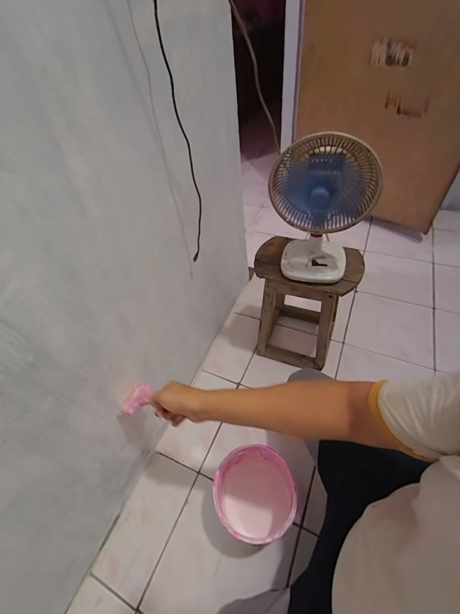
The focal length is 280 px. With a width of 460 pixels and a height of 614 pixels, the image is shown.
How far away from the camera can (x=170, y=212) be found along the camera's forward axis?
661mm

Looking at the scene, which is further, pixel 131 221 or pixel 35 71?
pixel 131 221

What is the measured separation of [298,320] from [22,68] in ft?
3.408

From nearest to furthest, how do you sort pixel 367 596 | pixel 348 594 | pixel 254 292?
1. pixel 367 596
2. pixel 348 594
3. pixel 254 292

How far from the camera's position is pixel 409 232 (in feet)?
4.754

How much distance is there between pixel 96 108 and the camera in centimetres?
42.6

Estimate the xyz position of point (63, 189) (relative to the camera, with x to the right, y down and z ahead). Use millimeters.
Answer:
(-242, -171, 405)

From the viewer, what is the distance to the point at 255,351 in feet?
3.474

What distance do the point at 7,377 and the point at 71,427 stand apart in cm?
19.5

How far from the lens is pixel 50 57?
0.349m

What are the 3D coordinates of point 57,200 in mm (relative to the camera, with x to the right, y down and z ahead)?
(-248, -152, 400)

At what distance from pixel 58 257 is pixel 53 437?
12.72 inches

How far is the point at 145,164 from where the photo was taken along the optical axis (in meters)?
0.551

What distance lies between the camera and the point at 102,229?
19.19 inches

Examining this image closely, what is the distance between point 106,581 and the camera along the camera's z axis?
68.5 centimetres

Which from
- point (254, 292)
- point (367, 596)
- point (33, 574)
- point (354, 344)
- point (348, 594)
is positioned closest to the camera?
point (367, 596)

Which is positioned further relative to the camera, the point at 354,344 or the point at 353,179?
the point at 354,344

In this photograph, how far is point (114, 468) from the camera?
697 millimetres

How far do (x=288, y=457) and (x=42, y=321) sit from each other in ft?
2.279

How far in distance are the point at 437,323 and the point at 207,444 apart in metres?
0.970

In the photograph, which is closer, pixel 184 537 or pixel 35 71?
pixel 35 71

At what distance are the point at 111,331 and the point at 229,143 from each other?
667 millimetres

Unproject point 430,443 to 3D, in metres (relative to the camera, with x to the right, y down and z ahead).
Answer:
(0.213, 0.145, 0.296)
